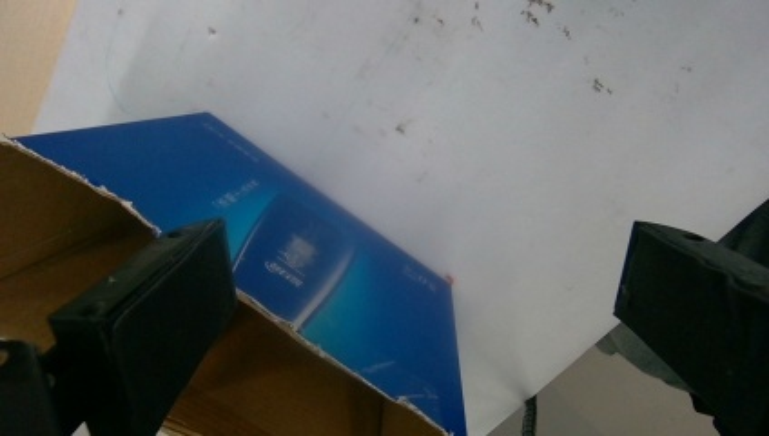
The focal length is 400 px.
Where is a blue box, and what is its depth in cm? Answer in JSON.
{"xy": [323, 277], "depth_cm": 22.5}
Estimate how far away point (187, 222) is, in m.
0.188
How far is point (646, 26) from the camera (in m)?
0.265
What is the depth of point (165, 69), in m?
0.300
